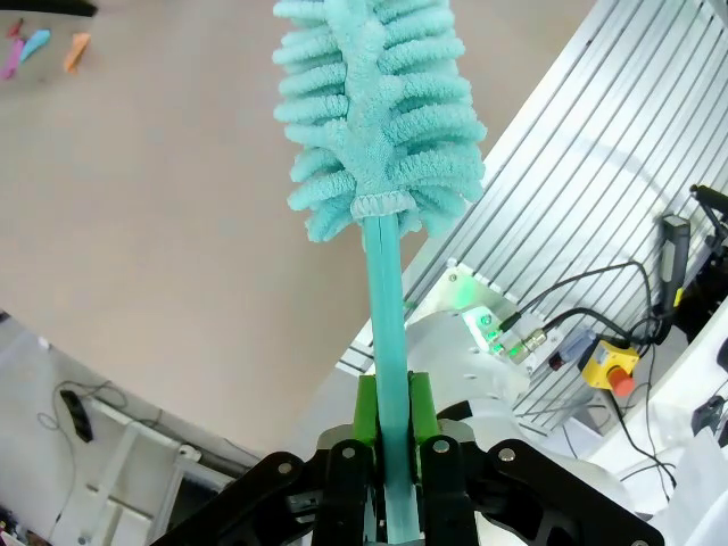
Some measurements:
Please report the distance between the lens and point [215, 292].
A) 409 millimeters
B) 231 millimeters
A
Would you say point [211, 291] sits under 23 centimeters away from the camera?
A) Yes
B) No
B
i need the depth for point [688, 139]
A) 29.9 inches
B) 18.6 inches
B
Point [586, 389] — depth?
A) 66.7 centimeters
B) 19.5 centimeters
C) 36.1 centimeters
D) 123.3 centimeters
A
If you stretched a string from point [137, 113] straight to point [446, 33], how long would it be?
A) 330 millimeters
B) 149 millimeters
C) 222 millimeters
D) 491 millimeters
A
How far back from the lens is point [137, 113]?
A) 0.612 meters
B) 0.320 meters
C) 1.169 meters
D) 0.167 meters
B
